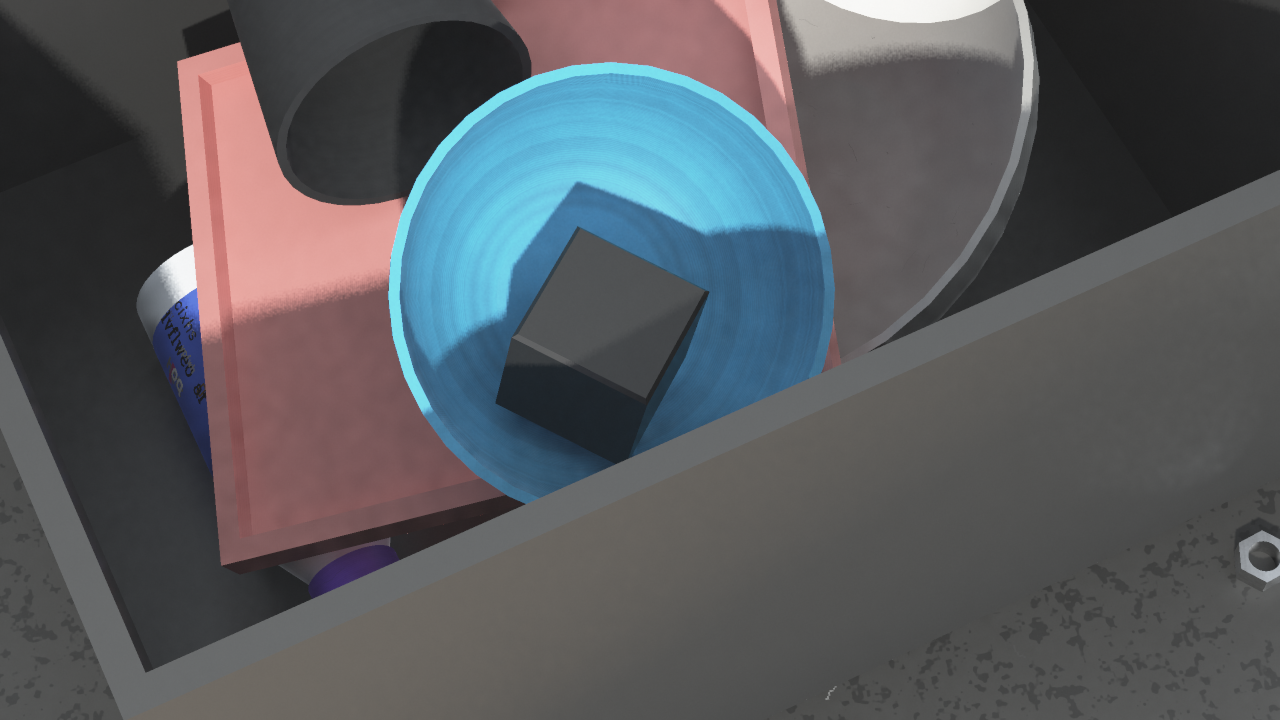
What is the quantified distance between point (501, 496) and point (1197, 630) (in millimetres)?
241

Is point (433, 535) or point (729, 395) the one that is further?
point (433, 535)

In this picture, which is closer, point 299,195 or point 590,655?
point 590,655

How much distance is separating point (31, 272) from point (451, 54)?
185 mm

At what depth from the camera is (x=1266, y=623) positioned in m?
0.87

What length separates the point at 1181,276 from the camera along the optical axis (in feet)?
2.28

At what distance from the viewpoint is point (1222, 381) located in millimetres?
782

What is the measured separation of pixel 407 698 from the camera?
69.3 cm

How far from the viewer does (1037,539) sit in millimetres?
827

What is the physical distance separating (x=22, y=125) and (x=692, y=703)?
31.2cm

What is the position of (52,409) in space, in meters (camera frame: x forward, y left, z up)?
(0.901, 0.198, -0.017)

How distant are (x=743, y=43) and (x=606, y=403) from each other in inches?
5.77

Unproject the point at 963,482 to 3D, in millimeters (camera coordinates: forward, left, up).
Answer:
(752, -91, -35)

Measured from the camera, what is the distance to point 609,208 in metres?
0.78

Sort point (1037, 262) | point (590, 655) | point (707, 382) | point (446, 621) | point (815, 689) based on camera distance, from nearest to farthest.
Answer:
point (446, 621)
point (590, 655)
point (707, 382)
point (815, 689)
point (1037, 262)

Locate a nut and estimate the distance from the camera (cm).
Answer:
[1249, 570], 86.9 cm

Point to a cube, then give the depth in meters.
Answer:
(600, 346), 0.725 meters

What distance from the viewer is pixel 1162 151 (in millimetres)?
921

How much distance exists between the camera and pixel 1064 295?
673mm
